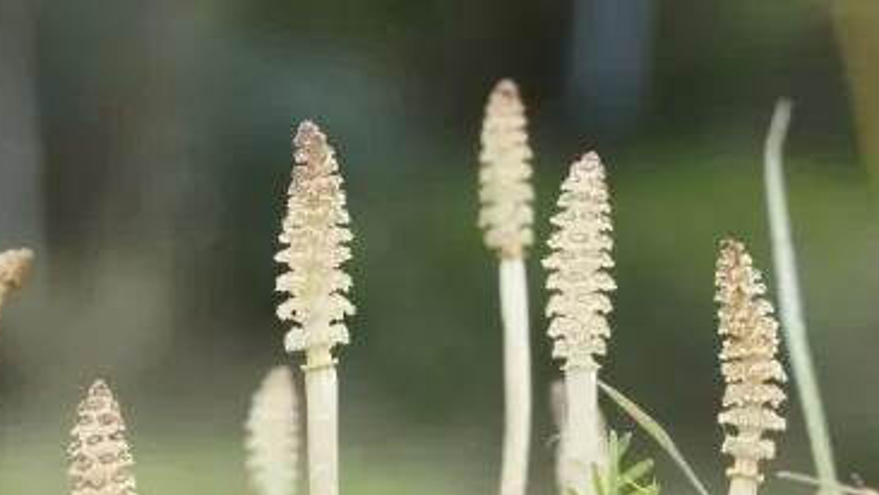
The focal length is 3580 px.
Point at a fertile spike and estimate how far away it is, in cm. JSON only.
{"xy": [315, 251], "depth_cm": 46.5}
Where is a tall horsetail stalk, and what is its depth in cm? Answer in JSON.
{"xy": [515, 364], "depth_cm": 55.2}
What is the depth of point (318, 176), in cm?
45.9
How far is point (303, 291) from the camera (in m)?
0.469
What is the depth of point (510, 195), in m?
0.551
